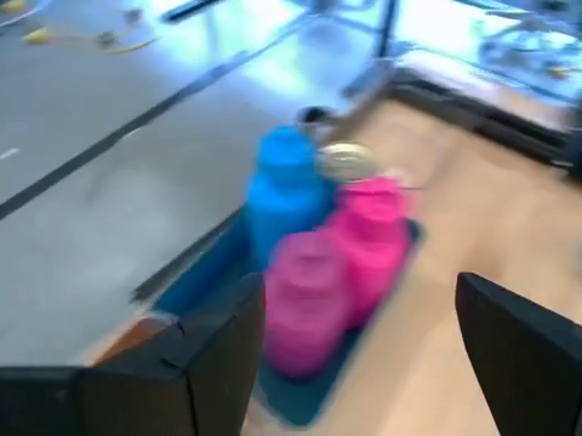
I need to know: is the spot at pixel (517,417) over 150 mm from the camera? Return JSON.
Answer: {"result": false}
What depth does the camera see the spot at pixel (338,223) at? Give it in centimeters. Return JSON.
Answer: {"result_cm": 34.4}
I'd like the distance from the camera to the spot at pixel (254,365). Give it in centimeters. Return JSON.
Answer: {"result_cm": 9.5}
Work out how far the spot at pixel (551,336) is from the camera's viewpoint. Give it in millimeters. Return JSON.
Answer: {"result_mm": 65}
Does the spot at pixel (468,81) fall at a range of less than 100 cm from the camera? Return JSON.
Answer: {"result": true}
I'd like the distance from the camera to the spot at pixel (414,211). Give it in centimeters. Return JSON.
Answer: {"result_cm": 55.1}
